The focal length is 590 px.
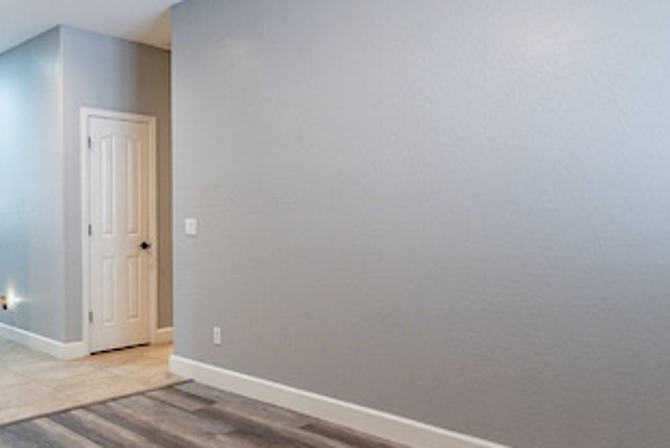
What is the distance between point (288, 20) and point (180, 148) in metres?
1.33

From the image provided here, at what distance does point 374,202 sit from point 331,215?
12.4 inches

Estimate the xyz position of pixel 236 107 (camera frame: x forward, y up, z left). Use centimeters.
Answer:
(401, 81, 70)

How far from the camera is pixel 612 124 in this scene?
2.67 meters

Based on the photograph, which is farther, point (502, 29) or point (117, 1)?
point (117, 1)

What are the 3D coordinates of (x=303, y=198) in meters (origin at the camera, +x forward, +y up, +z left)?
(3.68, 0.17, 0.22)

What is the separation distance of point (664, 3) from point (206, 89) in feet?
9.20

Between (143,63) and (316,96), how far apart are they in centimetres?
259

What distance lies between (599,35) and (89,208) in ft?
13.3

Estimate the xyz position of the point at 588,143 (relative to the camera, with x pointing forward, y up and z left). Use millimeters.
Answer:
(2728, 353, -1080)

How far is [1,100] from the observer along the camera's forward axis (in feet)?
18.0

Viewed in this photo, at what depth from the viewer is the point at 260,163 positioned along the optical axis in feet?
12.8

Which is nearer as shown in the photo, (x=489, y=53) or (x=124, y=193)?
(x=489, y=53)

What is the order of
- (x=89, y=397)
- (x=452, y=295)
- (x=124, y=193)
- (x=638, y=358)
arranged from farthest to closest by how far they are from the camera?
(x=124, y=193)
(x=89, y=397)
(x=452, y=295)
(x=638, y=358)

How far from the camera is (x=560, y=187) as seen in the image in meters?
2.80

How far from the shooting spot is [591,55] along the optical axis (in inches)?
106

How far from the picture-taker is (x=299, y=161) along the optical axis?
145 inches

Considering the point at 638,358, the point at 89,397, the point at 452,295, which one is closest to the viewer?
the point at 638,358

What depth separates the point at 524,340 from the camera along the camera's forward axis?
2.91m

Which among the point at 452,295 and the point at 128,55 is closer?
the point at 452,295

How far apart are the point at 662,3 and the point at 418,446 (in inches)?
92.5

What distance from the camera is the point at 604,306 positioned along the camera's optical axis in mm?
2712

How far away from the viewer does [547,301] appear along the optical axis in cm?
285
